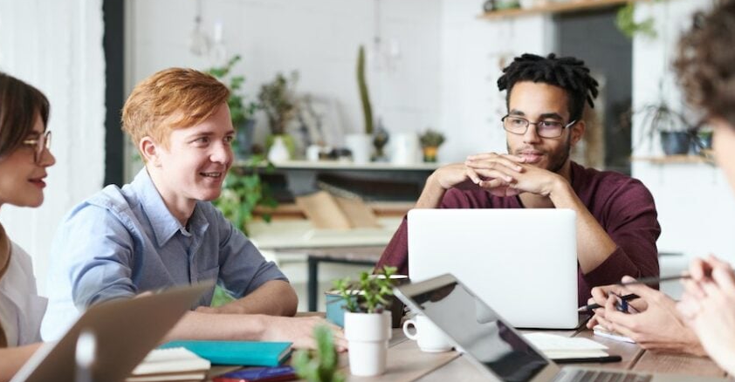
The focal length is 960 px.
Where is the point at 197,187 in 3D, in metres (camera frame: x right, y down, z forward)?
(-0.39, -0.01, 2.19)

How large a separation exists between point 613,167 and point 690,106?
14.5 feet

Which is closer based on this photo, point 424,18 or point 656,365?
point 656,365

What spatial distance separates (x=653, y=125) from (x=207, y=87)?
11.6 ft

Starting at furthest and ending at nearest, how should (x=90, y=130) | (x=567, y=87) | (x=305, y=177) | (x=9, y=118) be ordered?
1. (x=305, y=177)
2. (x=90, y=130)
3. (x=567, y=87)
4. (x=9, y=118)

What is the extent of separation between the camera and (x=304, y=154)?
543cm

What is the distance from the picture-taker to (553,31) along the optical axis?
5.76 metres

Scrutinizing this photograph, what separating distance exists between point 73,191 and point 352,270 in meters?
1.62

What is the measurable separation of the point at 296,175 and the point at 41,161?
3.52m

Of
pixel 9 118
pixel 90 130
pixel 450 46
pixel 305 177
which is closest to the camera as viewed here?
pixel 9 118

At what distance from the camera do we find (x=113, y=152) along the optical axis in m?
4.47

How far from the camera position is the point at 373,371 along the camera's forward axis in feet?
5.31

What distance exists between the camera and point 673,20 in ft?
17.2

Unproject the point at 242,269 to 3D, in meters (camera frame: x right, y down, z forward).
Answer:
(-0.32, 0.20, 2.42)

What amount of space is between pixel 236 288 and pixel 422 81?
3.86 m

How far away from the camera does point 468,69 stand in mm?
6079

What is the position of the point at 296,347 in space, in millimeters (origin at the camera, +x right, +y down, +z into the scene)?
(-134, 295, 1803)

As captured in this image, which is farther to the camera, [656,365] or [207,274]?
[207,274]

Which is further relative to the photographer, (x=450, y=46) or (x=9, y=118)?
(x=450, y=46)

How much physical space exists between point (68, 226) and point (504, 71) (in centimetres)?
134

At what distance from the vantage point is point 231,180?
4.75 meters

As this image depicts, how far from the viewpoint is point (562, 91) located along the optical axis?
266 centimetres

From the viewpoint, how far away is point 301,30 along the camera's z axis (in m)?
5.42
